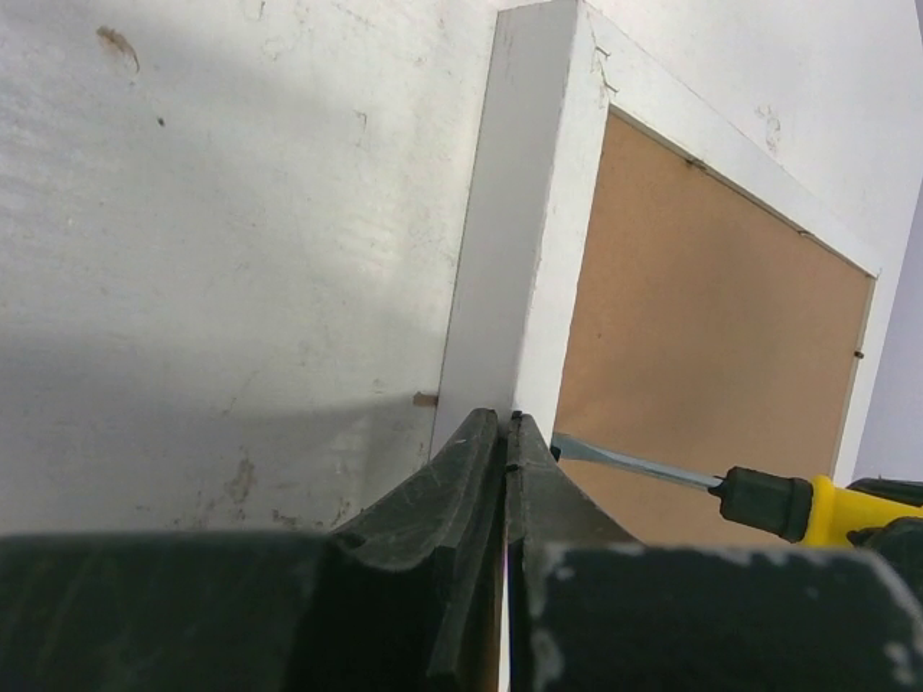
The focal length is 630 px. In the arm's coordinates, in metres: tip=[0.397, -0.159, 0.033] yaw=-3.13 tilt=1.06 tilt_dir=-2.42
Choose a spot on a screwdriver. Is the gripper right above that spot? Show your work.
Screwdriver: pixel (814, 508)
Where the gripper would land: (438, 404)
Error right in the picture: about 0.048 m
Error up in the picture: about -0.023 m
Picture right, in the arm's axes = (cos(yaw), sin(yaw)) = (cos(-3.13), sin(-3.13)) = (-1.000, -0.012)
Picture up, in the arm's axes = (-sin(yaw), cos(yaw)) = (0.012, -1.000)
Move = error right * picture right + error up * picture up = 0.048 * (-1.000, -0.012) + (-0.023) * (0.012, -1.000) = (-0.048, 0.022) m
Target = tip + move = (0.397, -0.159) + (-0.048, 0.022) = (0.349, -0.137) m
Length of the move = sqrt((-0.048)^2 + 0.022^2) = 0.053 m
Lined up (within 0.02 m)? 0.053 >= 0.02, so no
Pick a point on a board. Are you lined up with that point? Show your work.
Board: pixel (713, 317)
Where the gripper would land: (438, 404)
Error right in the picture: about 0.130 m
Error up in the picture: about 0.003 m
Picture right, in the arm's axes = (cos(yaw), sin(yaw)) = (cos(-3.13), sin(-3.13)) = (-1.000, -0.012)
Picture up, in the arm's axes = (-sin(yaw), cos(yaw)) = (0.012, -1.000)
Move = error right * picture right + error up * picture up = 0.130 * (-1.000, -0.012) + 0.003 * (0.012, -1.000) = (-0.130, -0.005) m
Target = tip + move = (0.397, -0.159) + (-0.130, -0.005) = (0.267, -0.164) m
Length of the move = sqrt((-0.130)^2 + (-0.005)^2) = 0.130 m
Lined up (within 0.02 m)? 0.130 >= 0.02, so no
